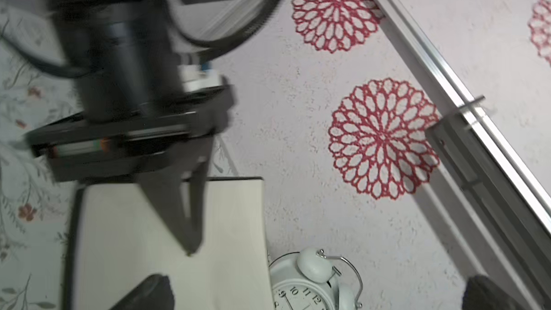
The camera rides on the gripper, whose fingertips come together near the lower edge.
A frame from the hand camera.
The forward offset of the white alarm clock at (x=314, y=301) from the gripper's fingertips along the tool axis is 0.204 m.
